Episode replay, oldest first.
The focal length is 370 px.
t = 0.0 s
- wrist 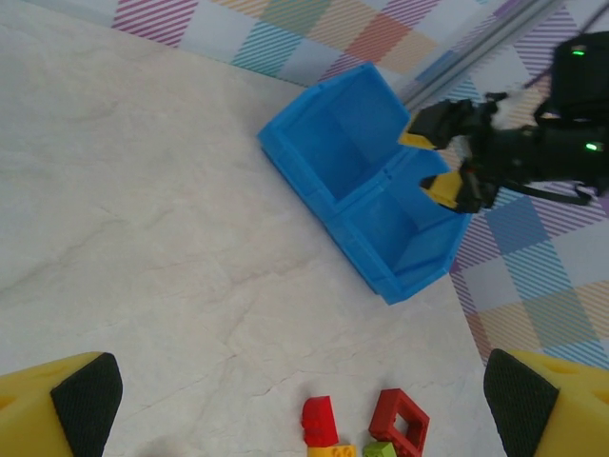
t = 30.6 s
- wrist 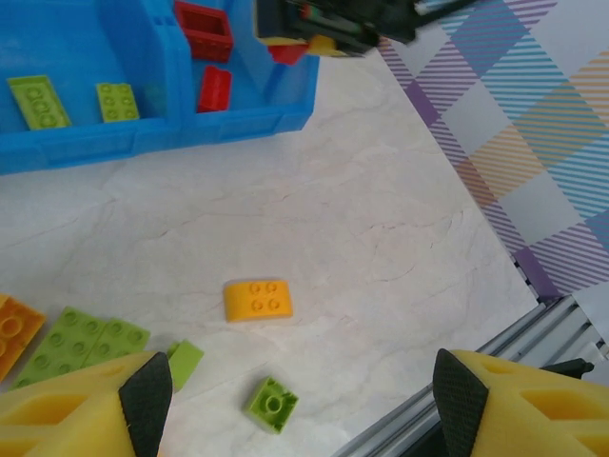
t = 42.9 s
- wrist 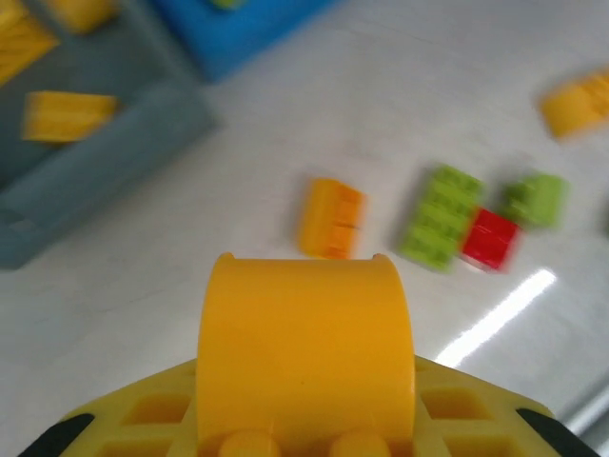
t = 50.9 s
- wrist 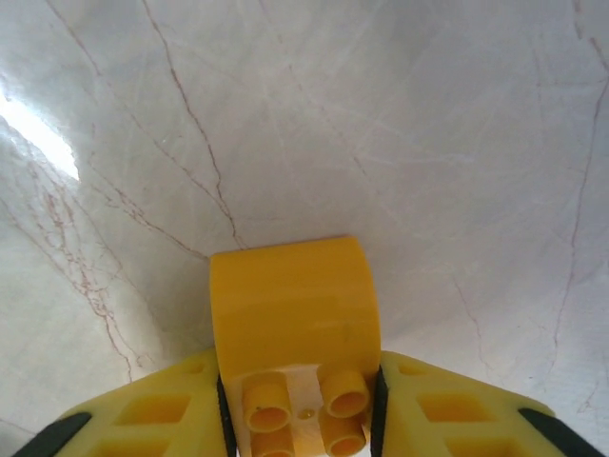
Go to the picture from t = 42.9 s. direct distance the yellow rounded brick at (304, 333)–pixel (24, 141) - 11.2 inches.
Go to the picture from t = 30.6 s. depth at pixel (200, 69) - 17.7 inches.
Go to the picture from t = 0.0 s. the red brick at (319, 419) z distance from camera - 15.5 inches.
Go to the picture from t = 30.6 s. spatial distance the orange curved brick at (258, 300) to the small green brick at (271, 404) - 3.3 inches.
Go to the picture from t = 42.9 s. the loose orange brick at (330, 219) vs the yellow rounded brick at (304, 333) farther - The loose orange brick.
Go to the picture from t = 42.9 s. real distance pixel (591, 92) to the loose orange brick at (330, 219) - 7.6 inches.
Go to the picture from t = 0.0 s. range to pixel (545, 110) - 14.3 inches.
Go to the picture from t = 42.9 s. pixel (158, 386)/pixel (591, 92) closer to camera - Pixel (158, 386).
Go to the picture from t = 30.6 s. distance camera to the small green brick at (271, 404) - 11.9 inches.
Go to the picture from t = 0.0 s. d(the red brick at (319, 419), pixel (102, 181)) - 13.3 inches.
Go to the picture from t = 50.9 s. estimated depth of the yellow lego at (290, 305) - 2.8 inches.
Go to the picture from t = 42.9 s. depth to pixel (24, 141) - 9.9 inches.
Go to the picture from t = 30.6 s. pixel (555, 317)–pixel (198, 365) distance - 19.4 inches.
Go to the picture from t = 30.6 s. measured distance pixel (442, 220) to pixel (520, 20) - 12.0 inches.
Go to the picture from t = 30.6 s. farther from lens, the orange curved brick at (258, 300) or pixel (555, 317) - Pixel (555, 317).
